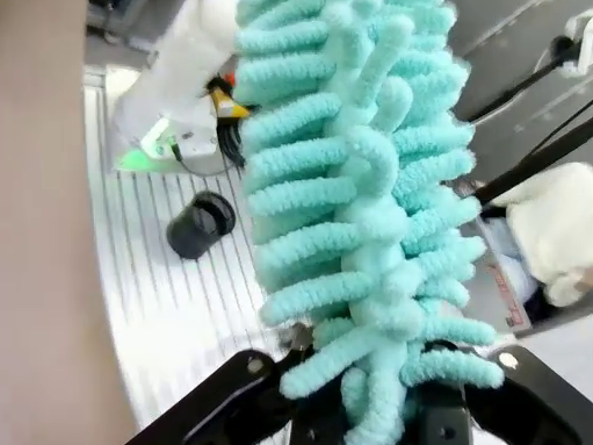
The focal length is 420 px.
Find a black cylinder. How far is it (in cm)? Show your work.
Position in the image: (207, 220)
Opposite edges: (184, 209), (216, 241)
Size in pixels = √((216 - 184)² + (241 - 209)²) = 45 px
Actual size ≈ 6.1 cm
Distance from the camera = focal length × actual size / size in pixels = 420 × 6.1 / 45 = 56.9 cm
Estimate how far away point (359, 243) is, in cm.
10.3
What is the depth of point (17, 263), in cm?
36.5
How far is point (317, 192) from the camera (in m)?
0.104
